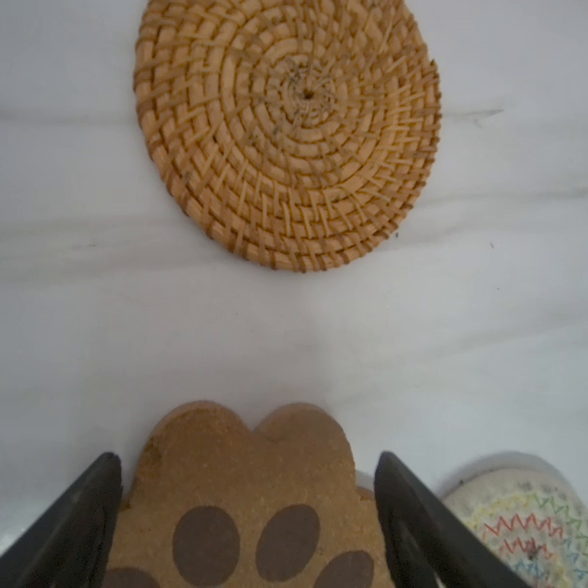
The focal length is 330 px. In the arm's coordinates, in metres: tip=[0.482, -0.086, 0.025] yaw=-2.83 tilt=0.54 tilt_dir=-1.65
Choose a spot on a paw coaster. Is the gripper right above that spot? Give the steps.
Paw coaster: at (243, 503)
Spot straight below the gripper: (238, 461)
Offset right in the image ≈ 0.002 m
Offset up in the image ≈ -0.012 m
Image right, in the arm's axes = (cos(yaw), sin(yaw)) = (cos(-2.83), sin(-2.83)) = (-0.952, -0.307)
Image up, in the arm's axes = (-sin(yaw), cos(yaw)) = (0.307, -0.952)
Move = offset right × image right + offset up × image up = 0.002 × (-0.952, -0.307) + (-0.012) × (0.307, -0.952) = (-0.006, 0.011) m
Goal = tip + move = (0.482, -0.086) + (-0.006, 0.011) = (0.476, -0.075) m
Length of the move = √((-0.006)² + 0.011²) = 0.013 m
Lined up (within 0.02 m)? 0.013 < 0.02, so yes
